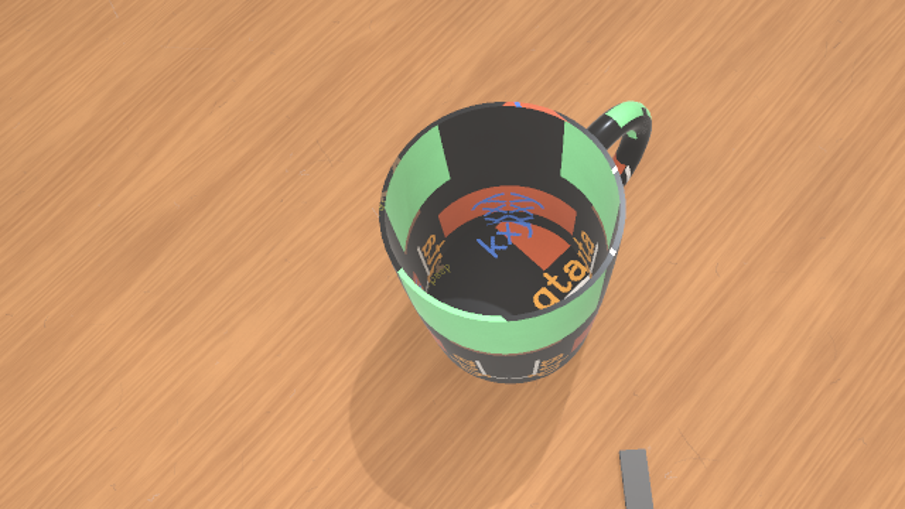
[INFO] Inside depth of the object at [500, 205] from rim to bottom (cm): 8 cm
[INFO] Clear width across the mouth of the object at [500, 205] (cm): 7 cm
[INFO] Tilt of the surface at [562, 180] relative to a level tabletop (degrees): 87°
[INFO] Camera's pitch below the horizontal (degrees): 66°
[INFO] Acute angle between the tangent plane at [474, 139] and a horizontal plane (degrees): 89°
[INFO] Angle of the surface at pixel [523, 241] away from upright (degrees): 90°
